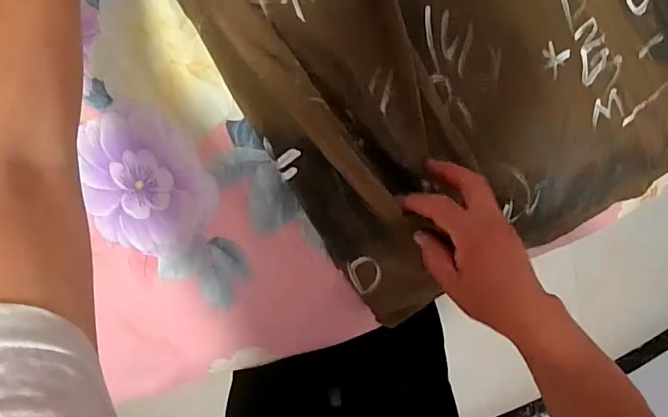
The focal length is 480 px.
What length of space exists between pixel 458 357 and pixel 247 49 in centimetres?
159.6

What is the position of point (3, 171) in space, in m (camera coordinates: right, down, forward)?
(-0.157, -0.015, 0.191)

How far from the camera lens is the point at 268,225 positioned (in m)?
0.467

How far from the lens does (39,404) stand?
153 mm

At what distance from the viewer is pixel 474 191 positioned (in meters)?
0.365

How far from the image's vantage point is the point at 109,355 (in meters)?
0.564

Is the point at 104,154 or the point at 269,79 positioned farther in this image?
the point at 104,154

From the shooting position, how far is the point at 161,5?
1.179ft

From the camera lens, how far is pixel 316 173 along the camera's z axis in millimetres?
442

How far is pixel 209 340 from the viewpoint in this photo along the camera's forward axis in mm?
560

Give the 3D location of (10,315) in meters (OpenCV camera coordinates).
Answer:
(-0.133, 0.048, 0.164)

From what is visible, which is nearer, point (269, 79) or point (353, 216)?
point (269, 79)

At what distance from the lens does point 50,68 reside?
0.222 meters

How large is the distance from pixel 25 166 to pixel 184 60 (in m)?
0.220

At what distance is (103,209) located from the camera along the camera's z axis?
0.452m

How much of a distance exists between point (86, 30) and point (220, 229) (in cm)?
23.3

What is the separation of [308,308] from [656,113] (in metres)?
0.439

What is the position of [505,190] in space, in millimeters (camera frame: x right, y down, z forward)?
(172, -16, 460)

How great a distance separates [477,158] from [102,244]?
15.25 inches

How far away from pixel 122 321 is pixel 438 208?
1.297 feet
